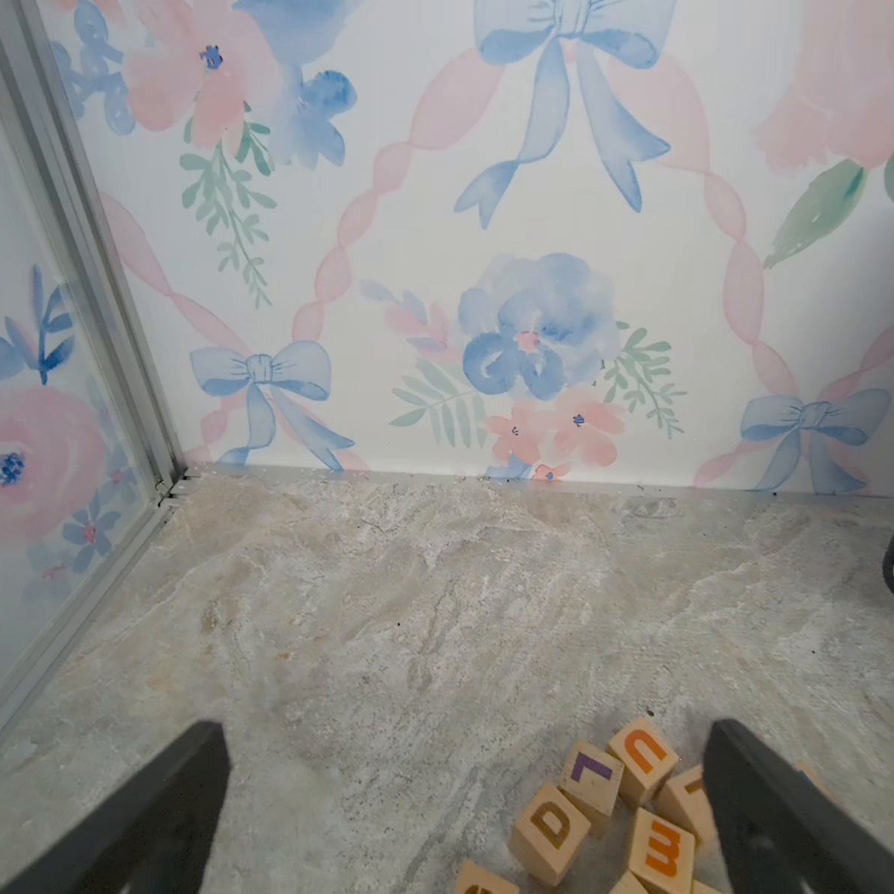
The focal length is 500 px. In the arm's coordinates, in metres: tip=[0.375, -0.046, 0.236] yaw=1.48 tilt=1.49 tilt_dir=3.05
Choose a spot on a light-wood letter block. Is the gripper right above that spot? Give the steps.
Light-wood letter block: pixel (650, 758)
Where the gripper would land: below the picture
Gap right in the picture: about 0.110 m
Gap up in the picture: about 0.104 m
Picture right, in the arm's axes = (cos(yaw), sin(yaw)) = (cos(1.48), sin(1.48)) = (0.091, 0.996)
Picture up, in the arm's axes = (-sin(yaw), cos(yaw)) = (-0.996, 0.091)
Move = gap right * picture right + gap up * picture up = 0.110 * (0.091, 0.996) + 0.104 * (-0.996, 0.091) = (-0.094, 0.119) m
New position = tip + move = (0.375, -0.046) + (-0.094, 0.119) = (0.281, 0.073) m
Length of the move = sqrt((-0.094)^2 + 0.119^2) = 0.152 m
Lined up (within 0.02 m)? 0.152 >= 0.02, so no
